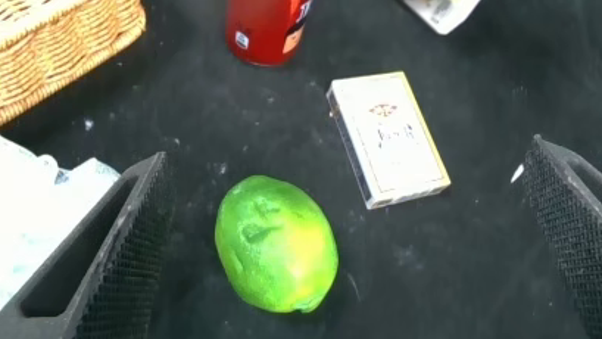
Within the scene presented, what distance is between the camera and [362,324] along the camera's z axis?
0.978 feet

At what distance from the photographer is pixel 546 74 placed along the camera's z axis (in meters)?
0.43

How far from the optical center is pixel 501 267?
340mm

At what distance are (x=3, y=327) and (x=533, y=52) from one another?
1.557 feet

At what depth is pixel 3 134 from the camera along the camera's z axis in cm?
29.6

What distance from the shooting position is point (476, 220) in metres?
0.35

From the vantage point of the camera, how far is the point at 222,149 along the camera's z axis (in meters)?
0.33

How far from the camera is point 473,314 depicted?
31.9 centimetres

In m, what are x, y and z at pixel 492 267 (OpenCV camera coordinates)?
(0.138, 0.070, 0.338)

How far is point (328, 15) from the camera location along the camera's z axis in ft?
1.31

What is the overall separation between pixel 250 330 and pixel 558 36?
15.88 inches

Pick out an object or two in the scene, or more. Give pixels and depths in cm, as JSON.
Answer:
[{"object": "fruit", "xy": [275, 243], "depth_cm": 24.6}]

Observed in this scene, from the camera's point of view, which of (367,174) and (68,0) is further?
(367,174)

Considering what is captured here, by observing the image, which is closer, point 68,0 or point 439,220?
point 68,0

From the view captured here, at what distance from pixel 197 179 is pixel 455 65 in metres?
0.24

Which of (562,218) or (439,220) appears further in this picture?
(439,220)

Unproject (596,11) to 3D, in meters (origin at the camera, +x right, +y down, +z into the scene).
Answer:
(0.310, -0.166, 0.491)

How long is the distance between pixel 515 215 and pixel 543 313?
7.3 cm
